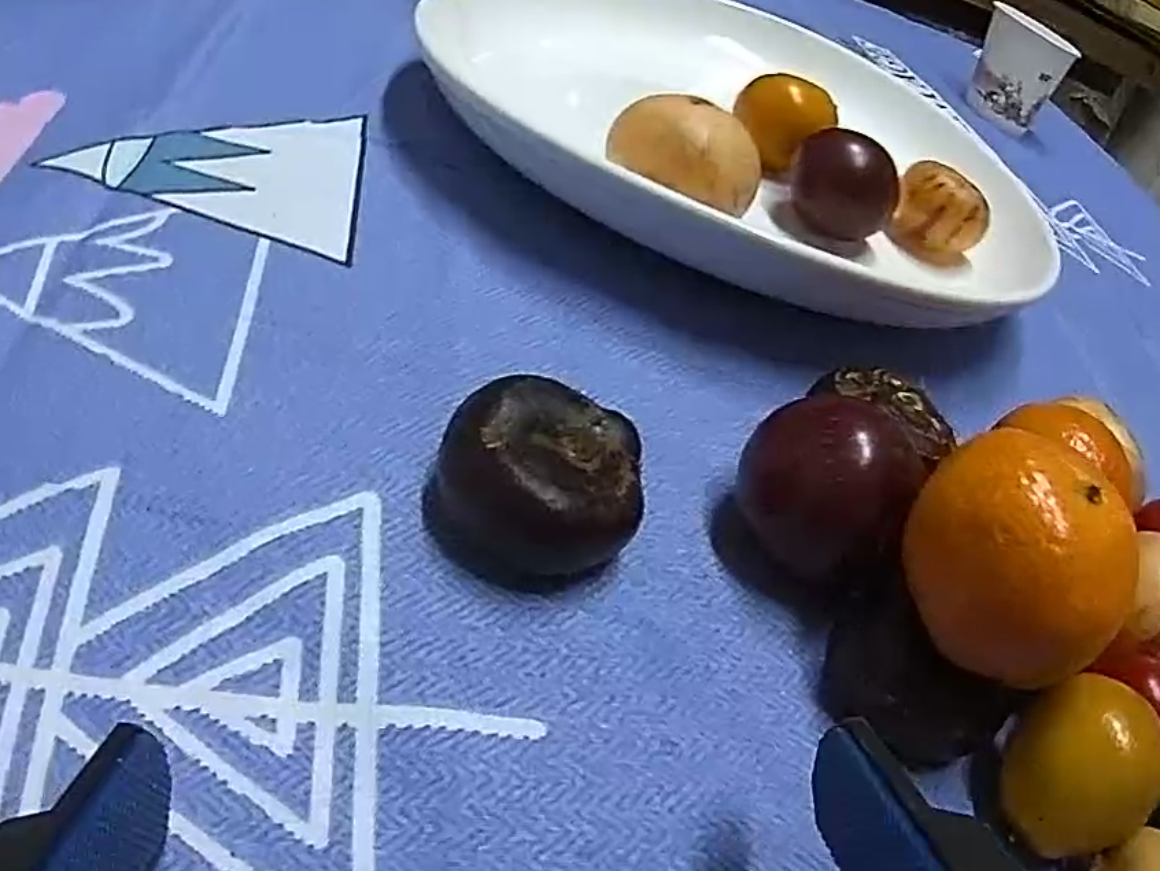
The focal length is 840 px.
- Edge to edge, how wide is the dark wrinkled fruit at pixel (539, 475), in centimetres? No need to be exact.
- 4 cm.
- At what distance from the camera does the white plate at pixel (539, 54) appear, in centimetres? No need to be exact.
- 31 cm.
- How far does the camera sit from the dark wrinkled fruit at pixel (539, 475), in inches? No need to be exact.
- 6 in.
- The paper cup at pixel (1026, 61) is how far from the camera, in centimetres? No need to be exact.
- 44 cm.
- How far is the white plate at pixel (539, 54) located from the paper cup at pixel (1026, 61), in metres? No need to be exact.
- 0.39 m.
